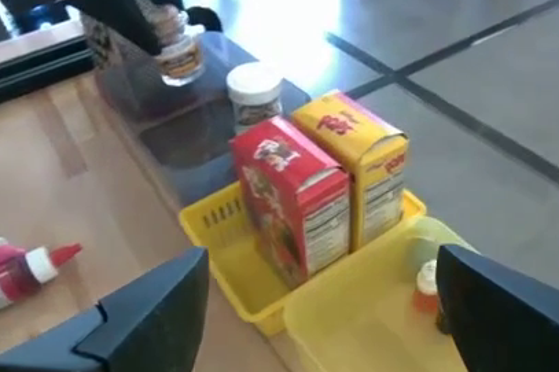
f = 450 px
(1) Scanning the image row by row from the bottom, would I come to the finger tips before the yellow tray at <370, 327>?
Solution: No
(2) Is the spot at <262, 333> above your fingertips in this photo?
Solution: No
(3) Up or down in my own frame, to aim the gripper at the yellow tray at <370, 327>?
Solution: Down
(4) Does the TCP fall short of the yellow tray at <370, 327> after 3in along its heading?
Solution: Yes
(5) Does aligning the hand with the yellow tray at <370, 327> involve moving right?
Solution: Yes
